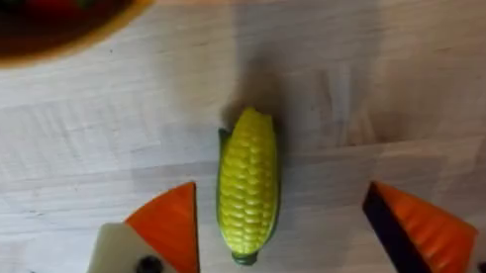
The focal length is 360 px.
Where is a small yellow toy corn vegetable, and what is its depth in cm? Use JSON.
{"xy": [249, 162], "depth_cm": 18.4}
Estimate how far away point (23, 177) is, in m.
0.225
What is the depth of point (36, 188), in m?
0.228
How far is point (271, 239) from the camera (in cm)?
24.1
